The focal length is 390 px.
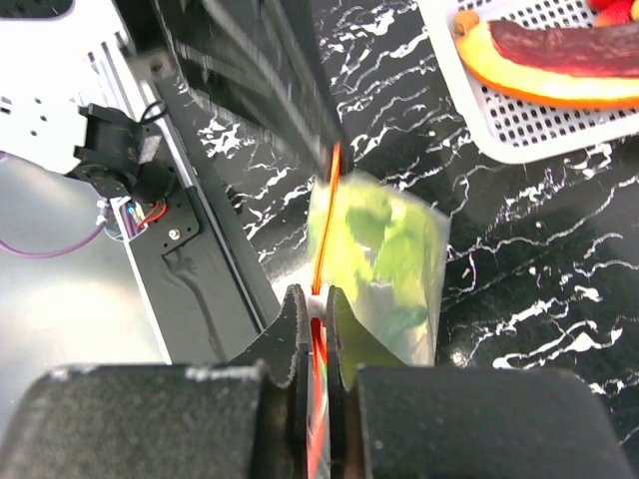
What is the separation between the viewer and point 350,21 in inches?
20.56

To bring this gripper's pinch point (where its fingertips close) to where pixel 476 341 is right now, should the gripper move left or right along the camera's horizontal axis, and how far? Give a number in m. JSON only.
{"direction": "right", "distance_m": 0.158}

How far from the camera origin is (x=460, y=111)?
34.5 cm

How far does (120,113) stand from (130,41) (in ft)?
1.068

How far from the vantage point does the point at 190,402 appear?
0.032 meters

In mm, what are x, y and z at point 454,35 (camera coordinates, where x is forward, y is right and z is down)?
(449, 152, -242)

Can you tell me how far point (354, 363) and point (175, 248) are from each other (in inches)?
19.18

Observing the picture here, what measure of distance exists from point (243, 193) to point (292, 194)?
0.069m

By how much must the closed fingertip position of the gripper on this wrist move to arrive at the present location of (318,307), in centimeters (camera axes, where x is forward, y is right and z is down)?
(-2.9, 0.0, 0.0)

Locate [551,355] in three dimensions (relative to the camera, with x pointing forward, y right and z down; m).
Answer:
(0.376, 0.222, 0.109)

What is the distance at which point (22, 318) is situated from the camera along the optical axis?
575 mm

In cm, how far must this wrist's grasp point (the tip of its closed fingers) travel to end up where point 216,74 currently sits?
10.0

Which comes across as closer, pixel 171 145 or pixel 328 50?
pixel 328 50

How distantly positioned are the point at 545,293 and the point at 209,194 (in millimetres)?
420

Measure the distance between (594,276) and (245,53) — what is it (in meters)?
0.397

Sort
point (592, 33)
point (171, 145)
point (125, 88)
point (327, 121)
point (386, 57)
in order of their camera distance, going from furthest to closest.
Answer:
point (125, 88) > point (171, 145) > point (386, 57) > point (592, 33) > point (327, 121)

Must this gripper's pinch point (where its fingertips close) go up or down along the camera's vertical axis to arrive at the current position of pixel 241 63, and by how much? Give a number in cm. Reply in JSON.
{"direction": "up", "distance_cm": 8.3}

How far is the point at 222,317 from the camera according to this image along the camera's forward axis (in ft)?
1.585

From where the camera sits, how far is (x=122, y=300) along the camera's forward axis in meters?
0.531

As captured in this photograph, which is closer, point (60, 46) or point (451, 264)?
point (451, 264)

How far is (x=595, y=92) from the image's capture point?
36.4cm

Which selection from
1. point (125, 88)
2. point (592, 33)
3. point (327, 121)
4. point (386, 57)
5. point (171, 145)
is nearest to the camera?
point (327, 121)

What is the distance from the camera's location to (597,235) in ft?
1.268

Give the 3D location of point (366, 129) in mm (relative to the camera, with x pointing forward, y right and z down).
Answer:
(482, 54, -141)

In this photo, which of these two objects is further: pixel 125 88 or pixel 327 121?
pixel 125 88

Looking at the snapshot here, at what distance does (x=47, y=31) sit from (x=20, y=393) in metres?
0.549

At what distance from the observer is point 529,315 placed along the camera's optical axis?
0.389 meters
